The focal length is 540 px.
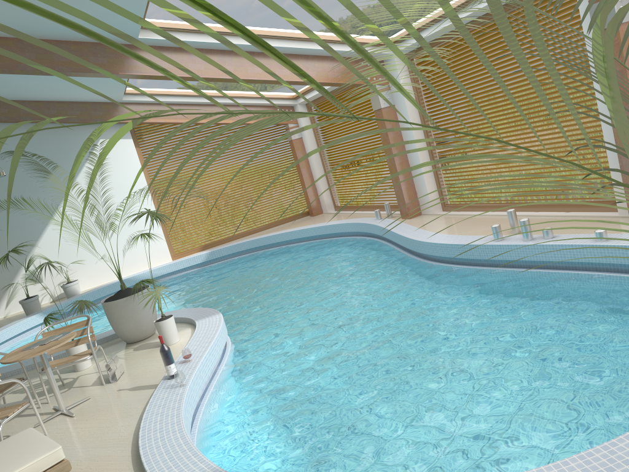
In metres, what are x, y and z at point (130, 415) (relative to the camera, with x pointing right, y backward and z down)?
(-1.65, -4.88, 1.60)

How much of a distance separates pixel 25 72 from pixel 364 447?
7521 mm

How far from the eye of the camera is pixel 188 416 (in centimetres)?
461

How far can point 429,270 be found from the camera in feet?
25.2

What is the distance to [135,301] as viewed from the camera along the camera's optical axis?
7120 millimetres

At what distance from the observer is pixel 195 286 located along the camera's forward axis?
37.5 feet

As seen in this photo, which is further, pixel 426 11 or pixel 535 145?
pixel 426 11

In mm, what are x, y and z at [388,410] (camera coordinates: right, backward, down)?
(572, -4213, 1351)

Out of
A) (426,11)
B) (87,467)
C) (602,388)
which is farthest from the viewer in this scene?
(426,11)

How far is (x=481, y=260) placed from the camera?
23.6 ft

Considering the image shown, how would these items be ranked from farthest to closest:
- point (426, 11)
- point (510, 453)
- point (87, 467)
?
point (426, 11), point (87, 467), point (510, 453)

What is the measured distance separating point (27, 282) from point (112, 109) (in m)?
4.58

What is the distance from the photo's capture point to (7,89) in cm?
1126

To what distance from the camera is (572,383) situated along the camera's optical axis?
3.87 metres

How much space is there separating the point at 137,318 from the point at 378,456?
4.45m

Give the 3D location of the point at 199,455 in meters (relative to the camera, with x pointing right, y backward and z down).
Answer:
(-0.77, -3.64, 1.47)

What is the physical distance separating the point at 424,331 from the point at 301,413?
65.7 inches

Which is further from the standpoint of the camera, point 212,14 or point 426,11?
point 426,11

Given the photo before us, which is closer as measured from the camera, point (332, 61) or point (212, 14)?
point (212, 14)

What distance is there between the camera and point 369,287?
25.2ft

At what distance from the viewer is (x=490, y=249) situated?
271 inches

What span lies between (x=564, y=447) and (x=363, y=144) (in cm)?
1037

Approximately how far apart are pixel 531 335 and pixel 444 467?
1.89 m
